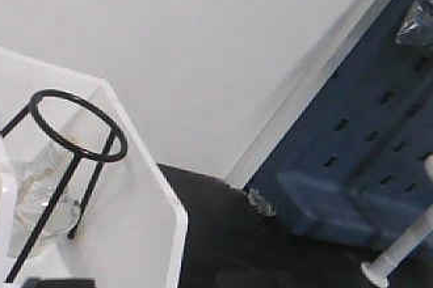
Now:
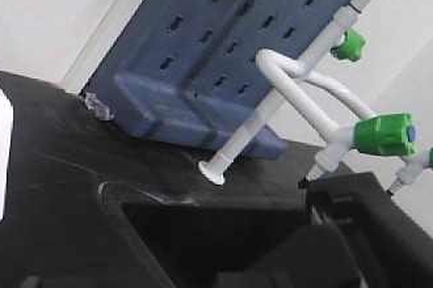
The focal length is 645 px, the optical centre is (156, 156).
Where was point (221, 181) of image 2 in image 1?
[384, 284]
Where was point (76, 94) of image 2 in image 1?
[240, 190]
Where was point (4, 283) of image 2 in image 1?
out of view
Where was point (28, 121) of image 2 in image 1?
[195, 216]
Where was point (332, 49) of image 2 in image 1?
out of view
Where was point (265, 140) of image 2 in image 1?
out of view
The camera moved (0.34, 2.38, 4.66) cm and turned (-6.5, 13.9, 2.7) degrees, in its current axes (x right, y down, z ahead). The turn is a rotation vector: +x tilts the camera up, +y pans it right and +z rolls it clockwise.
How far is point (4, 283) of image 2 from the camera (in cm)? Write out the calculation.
In image 1: out of view, so can't triangulate
Depth ≈ 46.6 cm
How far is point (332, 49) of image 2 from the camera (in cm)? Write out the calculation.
In image 1: out of view, so can't triangulate
Depth ≈ 80.6 cm
